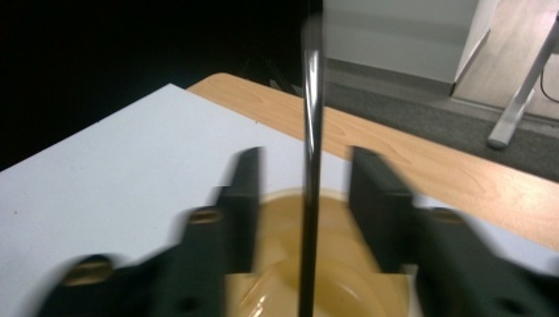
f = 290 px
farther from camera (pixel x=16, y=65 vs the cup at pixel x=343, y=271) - pixel x=16, y=65
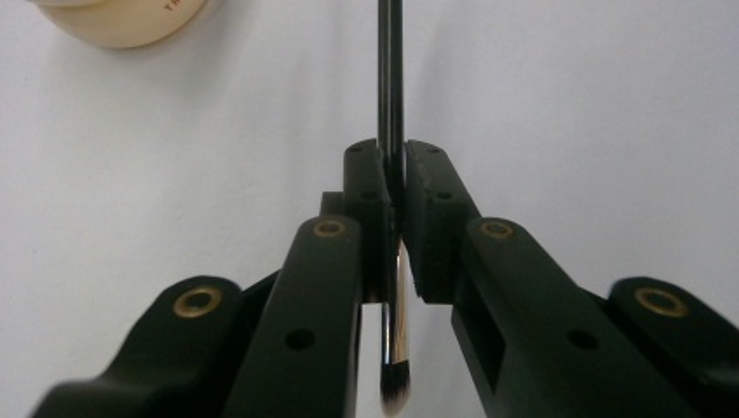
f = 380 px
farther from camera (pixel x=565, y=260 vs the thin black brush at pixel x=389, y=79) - pixel x=565, y=260
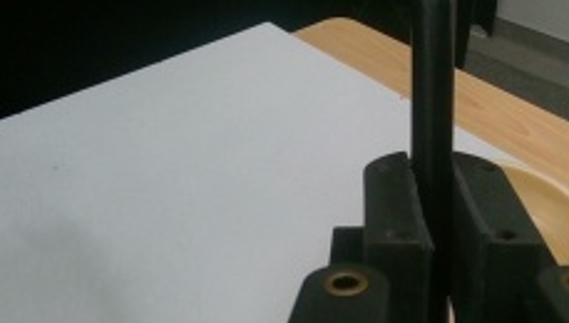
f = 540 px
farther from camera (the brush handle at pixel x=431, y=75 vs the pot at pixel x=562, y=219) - the pot
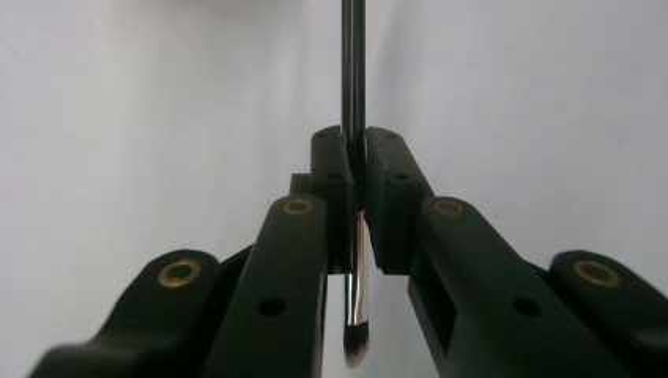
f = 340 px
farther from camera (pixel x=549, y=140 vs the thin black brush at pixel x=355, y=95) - pixel x=549, y=140
